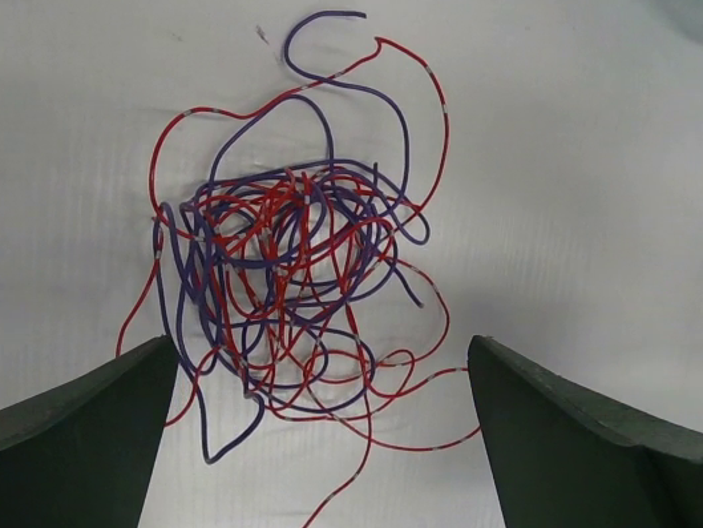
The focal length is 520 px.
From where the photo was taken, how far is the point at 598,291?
0.30 metres

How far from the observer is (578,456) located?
0.09 metres

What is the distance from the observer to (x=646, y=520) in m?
0.07

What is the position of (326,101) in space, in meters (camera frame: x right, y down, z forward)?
(-0.011, -0.069, 0.226)

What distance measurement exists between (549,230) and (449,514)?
16.2 centimetres

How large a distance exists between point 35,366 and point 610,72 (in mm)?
310

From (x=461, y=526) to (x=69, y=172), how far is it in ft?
0.86

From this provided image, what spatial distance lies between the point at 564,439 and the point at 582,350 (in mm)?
233

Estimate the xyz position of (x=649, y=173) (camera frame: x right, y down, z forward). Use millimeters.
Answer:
(170, -51, 307)

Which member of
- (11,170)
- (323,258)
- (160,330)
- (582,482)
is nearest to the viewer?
(582,482)

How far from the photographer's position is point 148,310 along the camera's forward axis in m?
0.20

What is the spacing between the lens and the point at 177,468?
0.22 m

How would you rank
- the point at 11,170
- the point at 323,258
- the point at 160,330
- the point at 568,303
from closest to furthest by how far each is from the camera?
the point at 11,170
the point at 160,330
the point at 323,258
the point at 568,303

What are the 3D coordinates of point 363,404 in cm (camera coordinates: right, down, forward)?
(0.6, 6.8, 24.9)

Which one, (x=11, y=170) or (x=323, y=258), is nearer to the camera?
(x=11, y=170)

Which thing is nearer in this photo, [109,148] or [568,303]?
[109,148]

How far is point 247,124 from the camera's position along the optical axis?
213 mm

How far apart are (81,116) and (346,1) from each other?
0.386ft

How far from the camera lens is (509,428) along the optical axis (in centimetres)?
11.7

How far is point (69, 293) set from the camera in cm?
19.3

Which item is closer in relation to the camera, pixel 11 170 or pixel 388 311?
pixel 11 170

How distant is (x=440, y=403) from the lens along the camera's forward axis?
0.27 metres

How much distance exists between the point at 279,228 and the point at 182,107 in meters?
0.06
